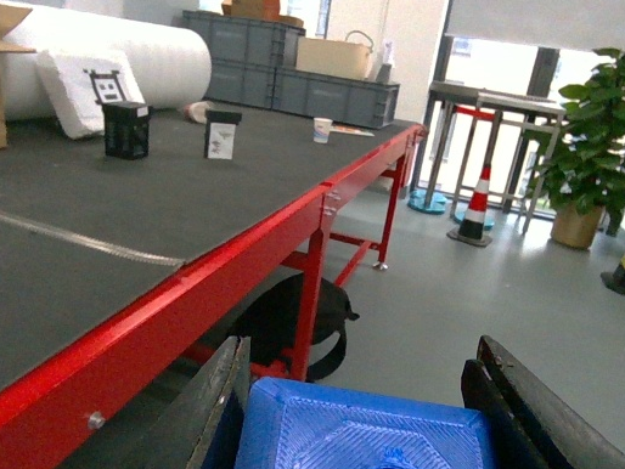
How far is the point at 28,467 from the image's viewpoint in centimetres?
45.8

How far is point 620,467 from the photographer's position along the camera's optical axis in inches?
2.49

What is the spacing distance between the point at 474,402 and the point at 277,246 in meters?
0.93

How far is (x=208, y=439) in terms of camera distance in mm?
69

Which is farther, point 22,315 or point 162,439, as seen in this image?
point 22,315

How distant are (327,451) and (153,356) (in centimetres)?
61.9

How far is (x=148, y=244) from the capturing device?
80.6 centimetres

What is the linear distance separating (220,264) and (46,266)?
24.9 centimetres

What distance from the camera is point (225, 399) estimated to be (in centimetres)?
7.4

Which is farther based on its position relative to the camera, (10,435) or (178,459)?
(10,435)

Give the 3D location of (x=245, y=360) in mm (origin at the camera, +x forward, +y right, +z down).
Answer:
(87, -12, 22)

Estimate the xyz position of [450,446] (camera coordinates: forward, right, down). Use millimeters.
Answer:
(77, 22, 34)

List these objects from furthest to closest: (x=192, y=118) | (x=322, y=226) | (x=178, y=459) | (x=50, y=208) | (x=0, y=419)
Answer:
(x=192, y=118) > (x=322, y=226) > (x=50, y=208) > (x=0, y=419) > (x=178, y=459)

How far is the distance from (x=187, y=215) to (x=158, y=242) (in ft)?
0.48

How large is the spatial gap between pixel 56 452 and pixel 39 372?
0.08 meters

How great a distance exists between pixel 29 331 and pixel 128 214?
0.41 m

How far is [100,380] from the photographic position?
0.54 metres

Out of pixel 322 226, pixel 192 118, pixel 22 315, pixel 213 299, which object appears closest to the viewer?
pixel 22 315

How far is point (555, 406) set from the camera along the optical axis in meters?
0.07

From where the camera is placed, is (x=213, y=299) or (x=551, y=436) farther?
(x=213, y=299)

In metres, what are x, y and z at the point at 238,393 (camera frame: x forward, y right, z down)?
(0.083, -0.012, 0.027)

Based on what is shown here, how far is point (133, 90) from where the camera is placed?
1634mm

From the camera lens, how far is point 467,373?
103 millimetres
